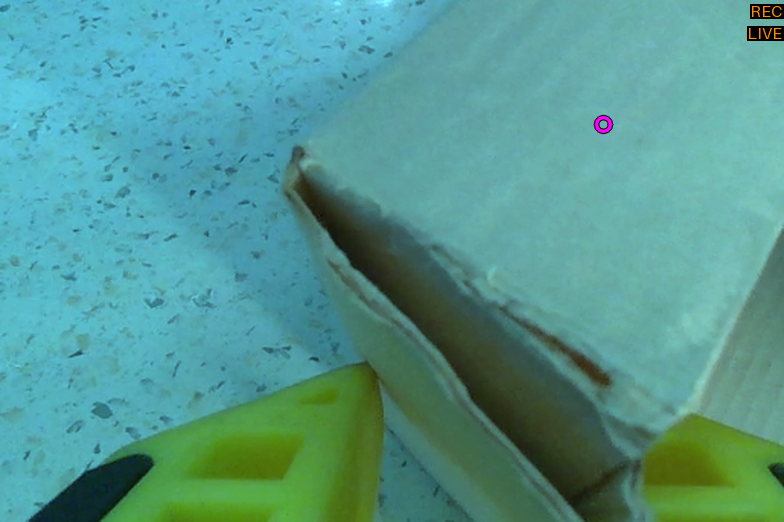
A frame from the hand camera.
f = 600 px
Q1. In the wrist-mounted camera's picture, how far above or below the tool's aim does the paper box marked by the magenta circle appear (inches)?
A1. 2.0 inches up relative to the gripper axis.

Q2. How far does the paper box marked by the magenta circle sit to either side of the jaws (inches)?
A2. 0.6 inches right to line up with the paper box marked by the magenta circle.

